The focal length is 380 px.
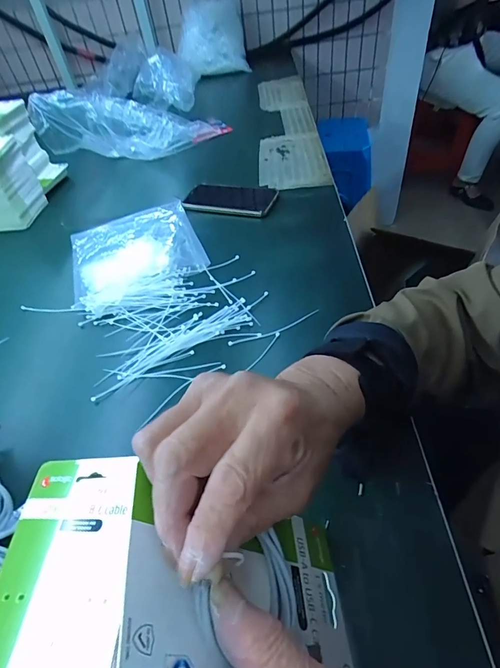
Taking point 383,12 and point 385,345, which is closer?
point 385,345

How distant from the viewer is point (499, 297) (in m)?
0.321

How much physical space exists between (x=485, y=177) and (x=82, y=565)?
6.399 feet

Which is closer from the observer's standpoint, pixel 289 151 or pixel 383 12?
pixel 289 151

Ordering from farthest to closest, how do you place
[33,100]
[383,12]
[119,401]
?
1. [383,12]
2. [33,100]
3. [119,401]

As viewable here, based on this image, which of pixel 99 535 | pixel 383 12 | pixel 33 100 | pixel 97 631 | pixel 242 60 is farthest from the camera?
pixel 242 60

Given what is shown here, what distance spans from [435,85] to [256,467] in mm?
1698

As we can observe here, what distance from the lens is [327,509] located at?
1.015ft

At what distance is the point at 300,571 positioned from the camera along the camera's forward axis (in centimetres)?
25.4

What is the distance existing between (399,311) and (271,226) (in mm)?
315

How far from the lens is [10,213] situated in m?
0.669

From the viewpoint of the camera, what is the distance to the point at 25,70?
50.69 inches

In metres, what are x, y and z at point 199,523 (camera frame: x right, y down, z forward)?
(-0.022, 0.083, 0.165)

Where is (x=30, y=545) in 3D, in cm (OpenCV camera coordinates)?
(-16.7, 16.0, 28.6)

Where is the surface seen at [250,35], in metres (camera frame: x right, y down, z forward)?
(0.002, -0.949, 1.199)

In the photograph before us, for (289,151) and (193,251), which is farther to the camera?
(289,151)

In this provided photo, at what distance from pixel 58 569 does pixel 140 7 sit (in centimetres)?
147.1

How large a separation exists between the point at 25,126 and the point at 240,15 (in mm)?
816

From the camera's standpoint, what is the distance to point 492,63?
52.35 inches

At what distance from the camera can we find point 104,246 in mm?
612

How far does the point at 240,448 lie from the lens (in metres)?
0.170

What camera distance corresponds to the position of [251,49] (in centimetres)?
123.4

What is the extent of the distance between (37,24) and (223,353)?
4.423 feet
